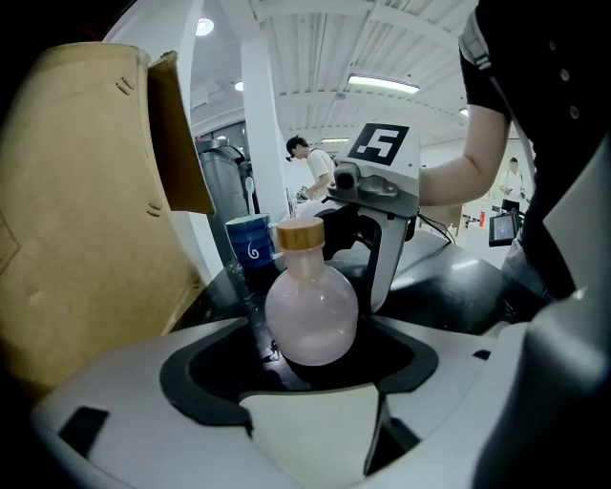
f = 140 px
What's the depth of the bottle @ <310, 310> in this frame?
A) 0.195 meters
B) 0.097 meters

B)

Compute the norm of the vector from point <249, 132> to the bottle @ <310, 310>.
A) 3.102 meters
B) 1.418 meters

B)

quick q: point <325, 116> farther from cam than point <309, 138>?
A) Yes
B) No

B)

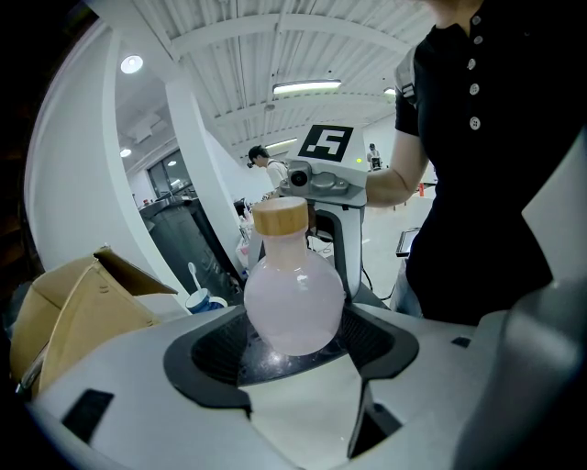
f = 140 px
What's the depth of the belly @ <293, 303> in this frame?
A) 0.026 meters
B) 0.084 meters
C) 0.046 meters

B)

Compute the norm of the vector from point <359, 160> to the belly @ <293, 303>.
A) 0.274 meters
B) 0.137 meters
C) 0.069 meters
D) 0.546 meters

B)

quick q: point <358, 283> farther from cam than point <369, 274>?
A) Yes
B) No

B)

